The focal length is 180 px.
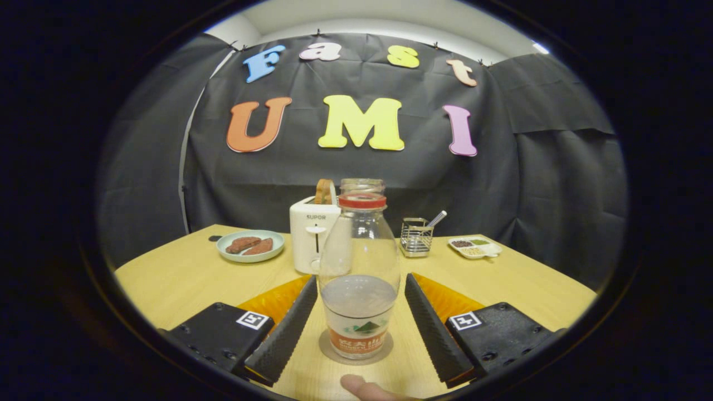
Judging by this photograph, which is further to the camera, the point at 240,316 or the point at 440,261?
the point at 440,261

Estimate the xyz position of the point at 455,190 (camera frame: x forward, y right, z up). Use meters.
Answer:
(0.715, 0.409, 0.084)

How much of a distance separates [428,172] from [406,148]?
0.453 ft

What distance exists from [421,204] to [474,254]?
33.0 cm

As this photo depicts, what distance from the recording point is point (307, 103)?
63.2 cm

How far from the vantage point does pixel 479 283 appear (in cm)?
30.1

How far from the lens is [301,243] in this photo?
0.323 m

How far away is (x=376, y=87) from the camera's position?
656 mm

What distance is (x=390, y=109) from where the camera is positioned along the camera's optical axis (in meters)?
0.665

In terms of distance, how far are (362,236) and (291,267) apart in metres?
0.317

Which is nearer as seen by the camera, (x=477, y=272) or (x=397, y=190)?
(x=477, y=272)

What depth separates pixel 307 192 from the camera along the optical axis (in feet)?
2.148

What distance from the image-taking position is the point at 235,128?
607 mm

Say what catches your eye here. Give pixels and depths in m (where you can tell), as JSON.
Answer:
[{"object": "bottle", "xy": [360, 272], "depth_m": 0.108}, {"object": "coaster", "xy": [356, 361]}]

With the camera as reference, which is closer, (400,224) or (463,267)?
(463,267)

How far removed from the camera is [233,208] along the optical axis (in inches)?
25.20

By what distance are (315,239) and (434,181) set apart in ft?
1.866

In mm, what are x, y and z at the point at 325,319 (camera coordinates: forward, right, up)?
(216, -54, -191)
